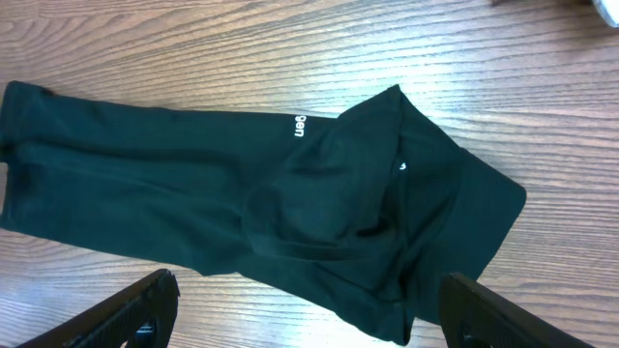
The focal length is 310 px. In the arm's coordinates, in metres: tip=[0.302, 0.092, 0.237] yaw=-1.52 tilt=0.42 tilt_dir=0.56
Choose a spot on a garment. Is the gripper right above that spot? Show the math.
Garment: at (342, 207)
Spot straight below the gripper: (355, 196)
Gap right in the image ~ -0.012 m
Gap up in the image ~ -0.010 m
Image right, in the arm's axes = (cos(yaw), sin(yaw)) = (cos(-1.52), sin(-1.52)) = (0.051, -0.999)
Image up, in the arm's axes = (-sin(yaw), cos(yaw)) = (0.999, 0.051)
Move = gap right * image right + gap up * image up = -0.012 * (0.051, -0.999) + (-0.010) * (0.999, 0.051) = (-0.011, 0.011) m
Goal = tip + move = (0.302, 0.092) + (-0.011, 0.011) = (0.291, 0.103) m
Length of the move = sqrt((-0.011)**2 + 0.011**2) = 0.016 m
Lined up (within 0.02 m)? 0.016 < 0.02, so yes
